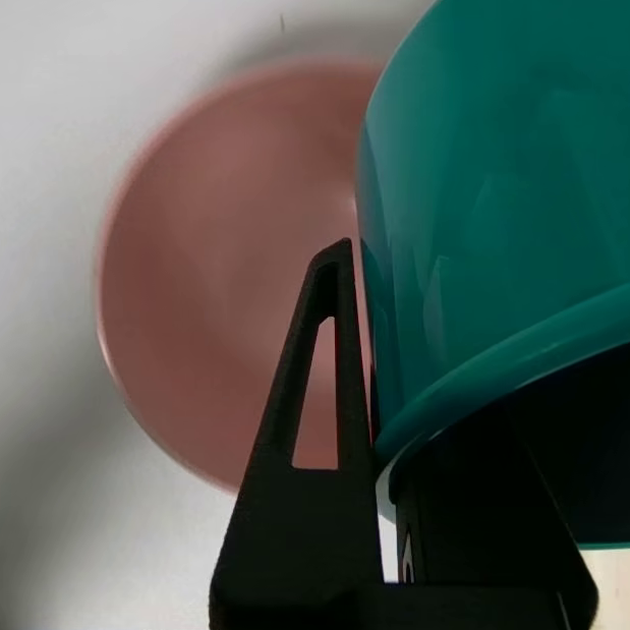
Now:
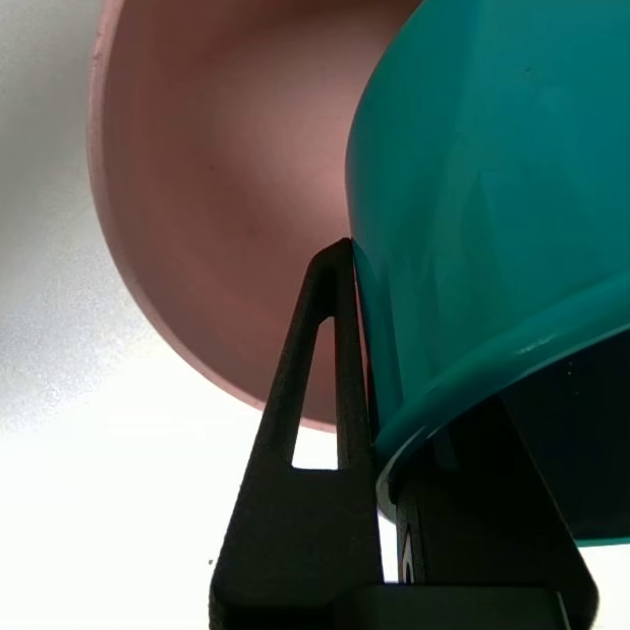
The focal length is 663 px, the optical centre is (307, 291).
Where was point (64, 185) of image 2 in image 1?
hidden
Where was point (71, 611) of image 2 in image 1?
out of view
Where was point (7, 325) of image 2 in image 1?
[135, 481]
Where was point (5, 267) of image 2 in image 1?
[133, 435]
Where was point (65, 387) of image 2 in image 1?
[178, 530]
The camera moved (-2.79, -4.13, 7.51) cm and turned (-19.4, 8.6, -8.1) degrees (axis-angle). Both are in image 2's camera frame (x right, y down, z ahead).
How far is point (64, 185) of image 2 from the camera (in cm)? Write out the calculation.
Same point in image 1: hidden, so can't triangulate
Estimated depth: about 19.9 cm
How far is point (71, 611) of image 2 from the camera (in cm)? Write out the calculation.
Same point in image 1: out of view, so can't triangulate
Estimated depth: about 29.9 cm
